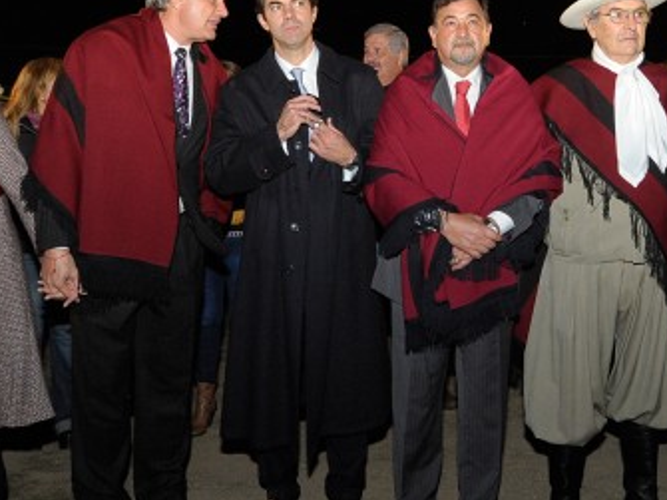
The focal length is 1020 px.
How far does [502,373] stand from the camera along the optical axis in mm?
3999

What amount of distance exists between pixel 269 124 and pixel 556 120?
44.1 inches

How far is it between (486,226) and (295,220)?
2.53 ft

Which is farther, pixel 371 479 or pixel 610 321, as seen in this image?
pixel 371 479

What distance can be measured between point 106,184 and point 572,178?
1792mm

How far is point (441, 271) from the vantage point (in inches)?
150

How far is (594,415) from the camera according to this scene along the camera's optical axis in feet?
13.4

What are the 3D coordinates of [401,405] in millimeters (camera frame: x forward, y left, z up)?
(3995, -259, -595)

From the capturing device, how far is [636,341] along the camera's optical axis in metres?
4.06

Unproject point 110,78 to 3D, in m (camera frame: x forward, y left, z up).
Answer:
(3.78, 0.84, 0.64)

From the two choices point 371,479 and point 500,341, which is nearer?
point 500,341

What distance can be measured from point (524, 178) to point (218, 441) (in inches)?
93.6

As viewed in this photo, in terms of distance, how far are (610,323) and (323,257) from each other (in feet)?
3.73

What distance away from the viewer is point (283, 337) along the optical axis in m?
4.10

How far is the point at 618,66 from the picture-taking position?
4040 millimetres

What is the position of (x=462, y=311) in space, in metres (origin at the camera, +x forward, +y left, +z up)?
(3.84, -0.48, -0.23)

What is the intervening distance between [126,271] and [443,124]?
131cm

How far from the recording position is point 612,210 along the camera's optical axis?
397 cm

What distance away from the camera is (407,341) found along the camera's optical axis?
390cm

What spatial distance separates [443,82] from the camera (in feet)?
12.8
